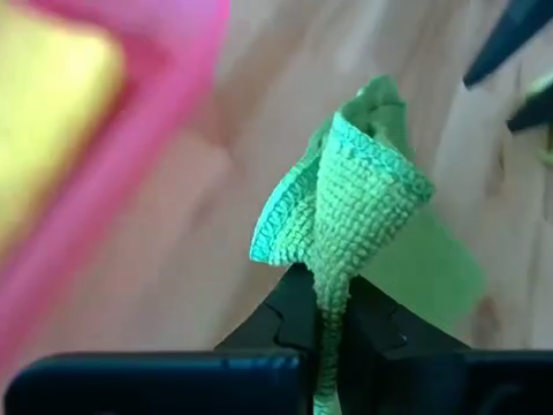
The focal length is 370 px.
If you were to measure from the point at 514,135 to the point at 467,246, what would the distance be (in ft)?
0.397

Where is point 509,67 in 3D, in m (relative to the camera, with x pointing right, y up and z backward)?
(0.216, 0.129, -0.335)

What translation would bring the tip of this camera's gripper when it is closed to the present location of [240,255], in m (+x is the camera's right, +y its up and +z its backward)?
(-0.035, -0.008, -0.109)

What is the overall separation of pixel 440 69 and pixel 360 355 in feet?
1.030

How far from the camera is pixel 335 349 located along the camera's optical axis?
8.3cm

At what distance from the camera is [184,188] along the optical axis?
0.228 m

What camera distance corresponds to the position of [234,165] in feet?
0.790

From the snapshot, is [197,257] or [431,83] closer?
[197,257]

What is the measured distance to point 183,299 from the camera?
0.664ft

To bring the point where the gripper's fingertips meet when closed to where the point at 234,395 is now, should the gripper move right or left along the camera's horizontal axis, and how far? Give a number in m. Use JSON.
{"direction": "left", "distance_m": 0.018}

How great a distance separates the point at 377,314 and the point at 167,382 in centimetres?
4.5

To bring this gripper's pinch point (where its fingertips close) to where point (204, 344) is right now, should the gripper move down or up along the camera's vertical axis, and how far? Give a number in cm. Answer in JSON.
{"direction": "down", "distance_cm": 5.1}

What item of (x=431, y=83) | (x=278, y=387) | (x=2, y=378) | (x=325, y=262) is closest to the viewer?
(x=278, y=387)

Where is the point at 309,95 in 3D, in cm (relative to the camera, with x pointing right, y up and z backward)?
(2.4, 8.3, -27.6)

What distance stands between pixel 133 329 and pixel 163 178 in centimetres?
8.8

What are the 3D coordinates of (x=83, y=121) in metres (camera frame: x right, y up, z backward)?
(-0.109, 0.048, -0.214)

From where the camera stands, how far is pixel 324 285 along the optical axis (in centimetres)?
8.5

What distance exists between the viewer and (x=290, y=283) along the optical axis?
86 millimetres

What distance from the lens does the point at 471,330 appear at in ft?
0.738

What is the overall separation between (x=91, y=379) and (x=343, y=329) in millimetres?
54

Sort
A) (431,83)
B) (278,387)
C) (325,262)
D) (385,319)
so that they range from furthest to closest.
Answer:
(431,83) > (325,262) > (385,319) > (278,387)

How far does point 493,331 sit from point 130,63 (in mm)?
294

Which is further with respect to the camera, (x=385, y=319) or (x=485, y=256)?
(x=485, y=256)

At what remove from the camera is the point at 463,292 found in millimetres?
234

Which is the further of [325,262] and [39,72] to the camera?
[39,72]

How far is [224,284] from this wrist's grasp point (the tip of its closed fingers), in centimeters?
11.2

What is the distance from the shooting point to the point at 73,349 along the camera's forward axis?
18.4 cm
